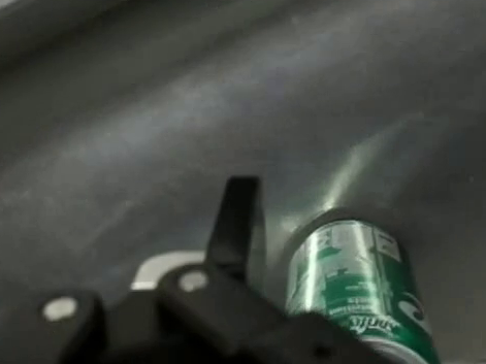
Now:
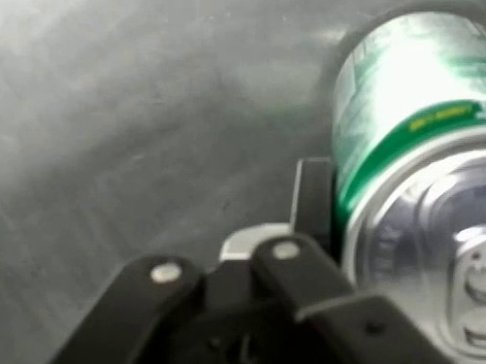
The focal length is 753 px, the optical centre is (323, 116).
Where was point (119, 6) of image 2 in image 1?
[144, 221]
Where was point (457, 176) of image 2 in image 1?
hidden
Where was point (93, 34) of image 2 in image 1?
[127, 239]
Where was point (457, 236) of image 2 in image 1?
out of view
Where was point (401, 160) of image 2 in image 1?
hidden
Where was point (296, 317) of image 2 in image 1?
on the gripper
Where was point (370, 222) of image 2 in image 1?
out of view
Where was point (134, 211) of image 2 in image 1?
hidden
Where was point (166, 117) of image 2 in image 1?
hidden
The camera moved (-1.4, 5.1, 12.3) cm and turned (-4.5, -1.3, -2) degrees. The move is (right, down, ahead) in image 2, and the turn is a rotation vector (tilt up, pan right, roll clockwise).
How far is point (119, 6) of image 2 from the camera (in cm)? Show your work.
Match in image 1: (144, 221)
Lens distortion: small
With the camera's turn undone = (144, 221) rotated by (4.5, 1.3, 2) degrees = (161, 155)
Disparity in y = 155 − 6 = 149 px
Pixels from centre = 155 − 116 = 39 px
Depth = (focal length × move down − pixels from centre × move ahead) / disparity = (753 × 5.1 − 39 × 12.3) / 149 = (3840.3 − 479.7) / 149 = 3360.6 / 149 = 22.6 cm
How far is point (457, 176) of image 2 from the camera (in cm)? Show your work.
Match in image 1: hidden, so can't triangulate
Estimated depth ≈ 13.3 cm
